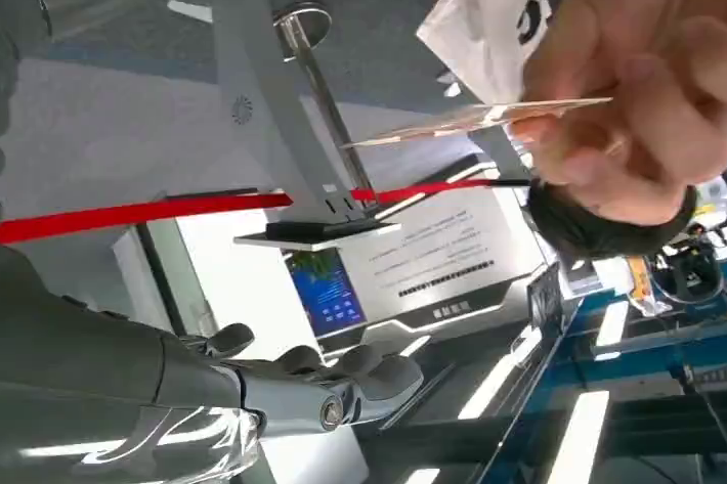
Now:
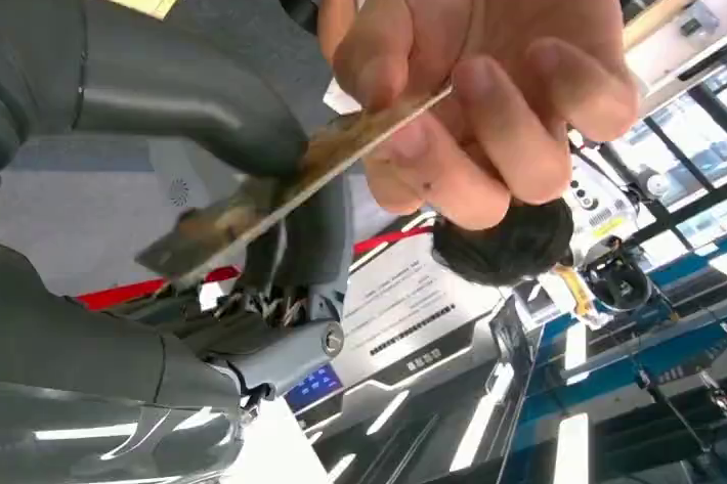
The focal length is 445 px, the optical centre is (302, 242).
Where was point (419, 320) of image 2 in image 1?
[453, 271]
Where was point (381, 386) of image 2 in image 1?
[403, 327]
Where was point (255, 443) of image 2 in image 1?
hidden
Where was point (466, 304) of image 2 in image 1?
[506, 263]
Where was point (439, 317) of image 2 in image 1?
[475, 271]
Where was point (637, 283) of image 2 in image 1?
[708, 277]
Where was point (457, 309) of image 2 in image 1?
[495, 266]
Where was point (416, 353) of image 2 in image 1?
[444, 302]
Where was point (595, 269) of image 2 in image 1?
[664, 255]
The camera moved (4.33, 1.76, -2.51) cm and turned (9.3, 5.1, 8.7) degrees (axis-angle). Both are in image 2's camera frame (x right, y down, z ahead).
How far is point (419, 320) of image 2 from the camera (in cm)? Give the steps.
In image 1: (453, 271)
Lens distortion: small
With the camera's turn undone = (453, 271) rotated by (-9.3, -5.1, -8.7) degrees = (421, 323)
Disparity in y = 323 - 320 = 3 px, too small to triangulate
Depth ~ 790.4 cm
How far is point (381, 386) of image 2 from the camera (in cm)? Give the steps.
In image 1: (403, 327)
Lens distortion: small
With the camera's turn undone = (403, 327) rotated by (-9.3, -5.1, -8.7) degrees = (383, 388)
Disparity in x = 383 - 381 = 2 px, too small to triangulate
Depth ~ 838.9 cm
